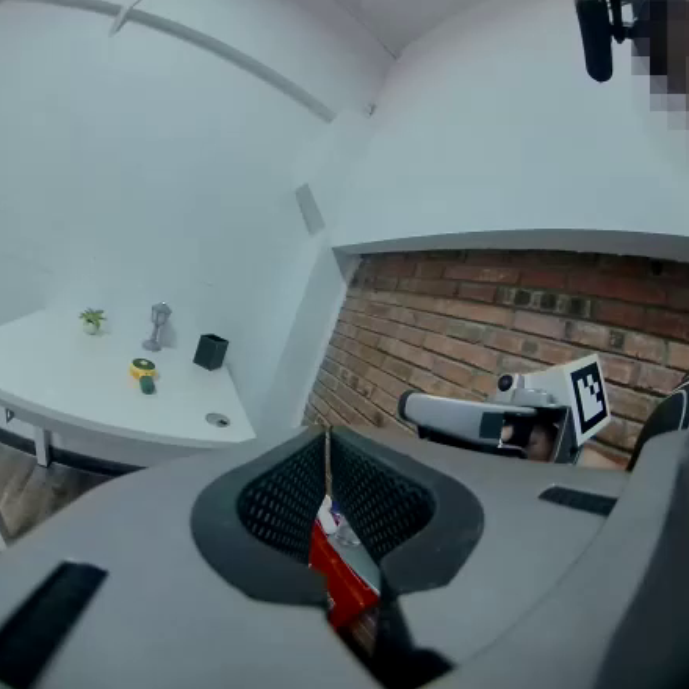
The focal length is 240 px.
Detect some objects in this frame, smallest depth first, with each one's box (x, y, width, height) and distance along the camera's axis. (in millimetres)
yellow tape measure: [130, 359, 28, 22], 559 mm
black pen holder: [194, 334, 35, 37], 846 mm

